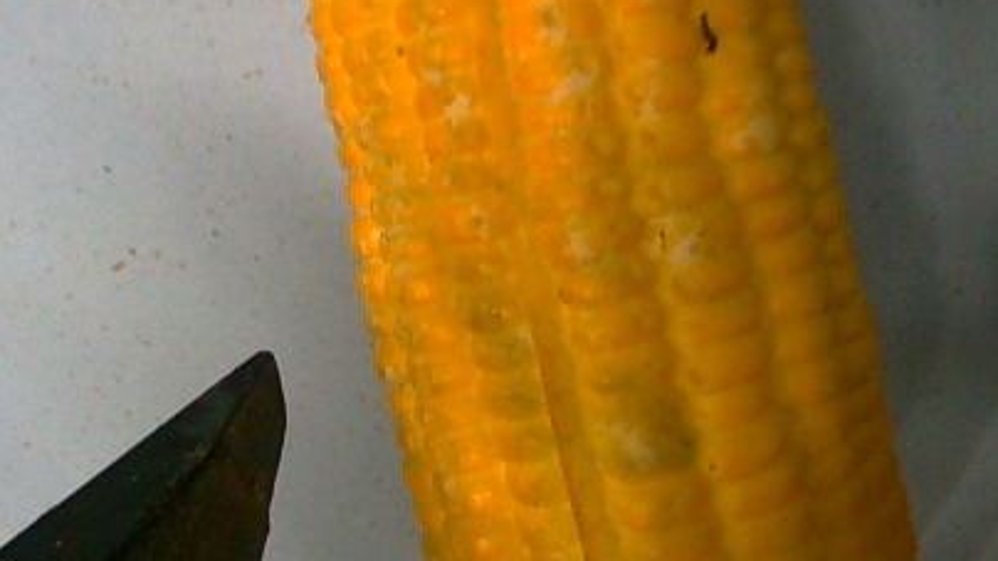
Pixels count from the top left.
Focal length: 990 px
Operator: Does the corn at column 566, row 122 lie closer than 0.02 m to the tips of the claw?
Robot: no
